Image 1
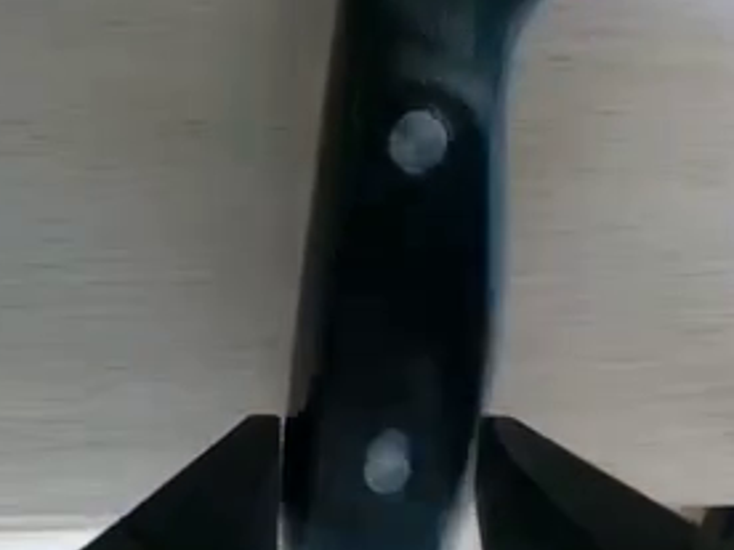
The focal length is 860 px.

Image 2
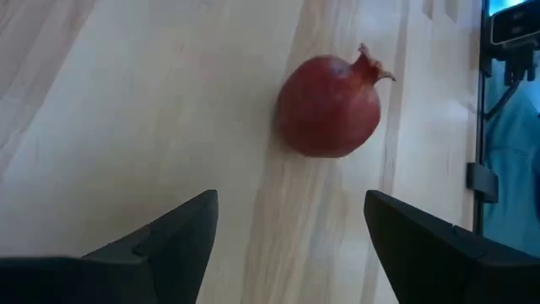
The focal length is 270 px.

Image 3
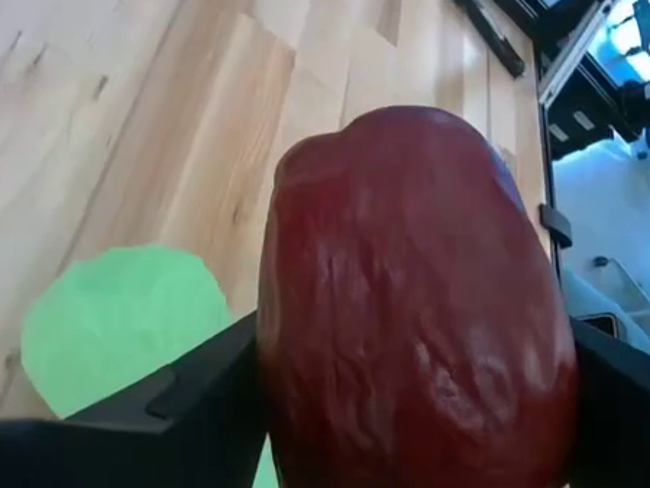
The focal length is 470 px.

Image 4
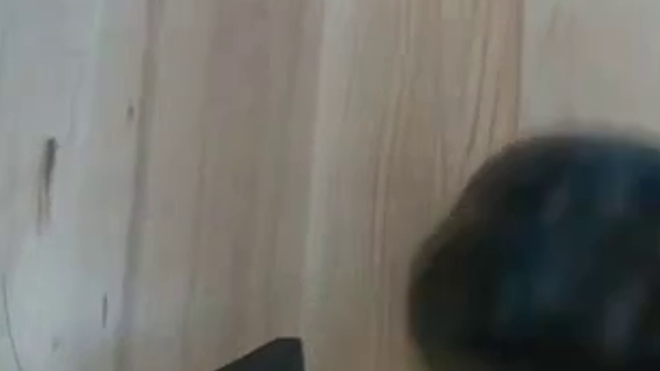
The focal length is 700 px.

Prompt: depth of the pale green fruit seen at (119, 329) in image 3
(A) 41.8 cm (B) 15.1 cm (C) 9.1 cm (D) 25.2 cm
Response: B

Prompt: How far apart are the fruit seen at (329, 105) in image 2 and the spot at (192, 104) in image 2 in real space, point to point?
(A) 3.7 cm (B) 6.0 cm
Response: B

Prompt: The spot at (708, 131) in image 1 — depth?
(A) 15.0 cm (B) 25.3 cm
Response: A

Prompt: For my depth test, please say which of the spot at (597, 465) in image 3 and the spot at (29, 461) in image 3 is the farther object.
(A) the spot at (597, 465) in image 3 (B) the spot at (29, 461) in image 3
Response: A

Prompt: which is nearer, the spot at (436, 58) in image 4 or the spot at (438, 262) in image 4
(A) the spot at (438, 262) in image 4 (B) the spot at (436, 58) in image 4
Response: A

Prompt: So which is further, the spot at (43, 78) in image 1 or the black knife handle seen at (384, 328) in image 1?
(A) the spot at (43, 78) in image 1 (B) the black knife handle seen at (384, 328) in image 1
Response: A

